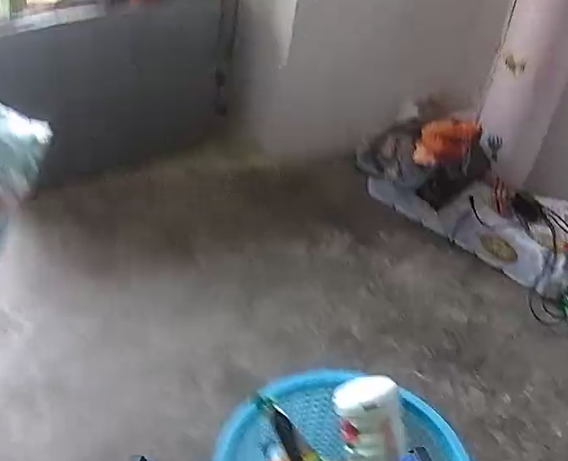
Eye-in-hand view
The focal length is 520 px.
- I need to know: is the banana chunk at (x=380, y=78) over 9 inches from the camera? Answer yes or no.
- I don't see a banana chunk.
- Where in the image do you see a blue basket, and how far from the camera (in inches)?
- (x=246, y=456), 18.1 inches
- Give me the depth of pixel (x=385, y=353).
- 33.0 inches.
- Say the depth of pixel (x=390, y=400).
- 18.2 inches.
